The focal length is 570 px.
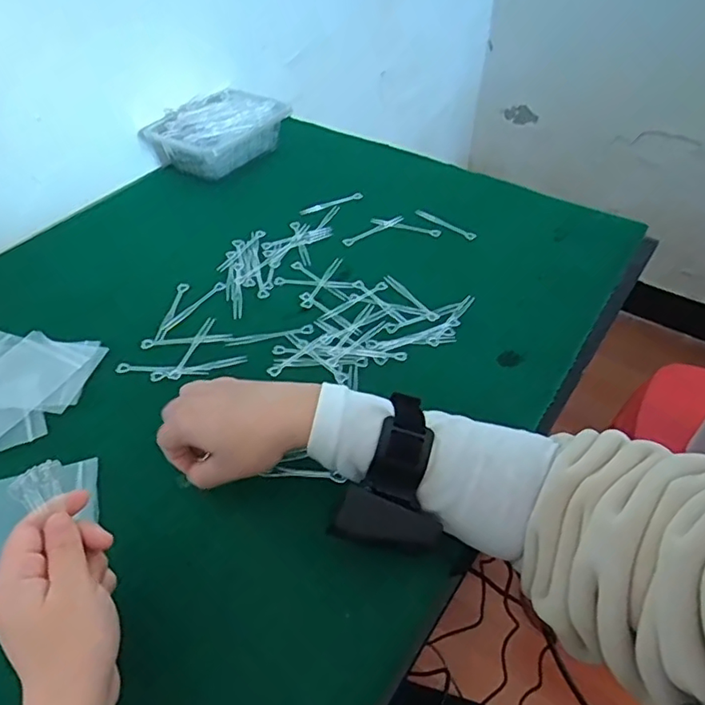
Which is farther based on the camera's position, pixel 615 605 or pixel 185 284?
pixel 185 284

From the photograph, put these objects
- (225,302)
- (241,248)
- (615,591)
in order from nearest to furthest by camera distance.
(615,591), (225,302), (241,248)

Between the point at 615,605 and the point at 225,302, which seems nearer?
the point at 615,605

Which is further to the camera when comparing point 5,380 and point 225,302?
point 225,302

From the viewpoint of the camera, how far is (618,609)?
312mm

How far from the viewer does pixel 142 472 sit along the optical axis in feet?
1.453

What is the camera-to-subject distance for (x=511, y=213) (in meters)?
0.685

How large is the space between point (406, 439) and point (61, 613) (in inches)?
8.66

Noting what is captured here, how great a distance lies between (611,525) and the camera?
30.9 centimetres

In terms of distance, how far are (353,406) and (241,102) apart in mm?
568

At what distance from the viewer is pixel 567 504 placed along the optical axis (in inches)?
13.58

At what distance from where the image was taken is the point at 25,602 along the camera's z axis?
0.994 feet

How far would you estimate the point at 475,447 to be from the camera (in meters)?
0.377

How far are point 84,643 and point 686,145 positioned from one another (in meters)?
1.361

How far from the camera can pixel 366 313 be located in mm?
568

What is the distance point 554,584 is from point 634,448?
0.325 feet

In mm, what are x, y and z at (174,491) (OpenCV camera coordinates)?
(-136, 106, 432)

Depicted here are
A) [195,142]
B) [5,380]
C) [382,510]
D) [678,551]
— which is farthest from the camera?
[195,142]

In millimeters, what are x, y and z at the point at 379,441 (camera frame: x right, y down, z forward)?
(18, 59, 374)

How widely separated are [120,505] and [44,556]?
0.100 meters

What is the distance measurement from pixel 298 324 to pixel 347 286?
0.242ft

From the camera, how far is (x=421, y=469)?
0.375 metres

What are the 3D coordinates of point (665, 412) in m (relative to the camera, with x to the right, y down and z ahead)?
(0.460, 0.088, 0.833)
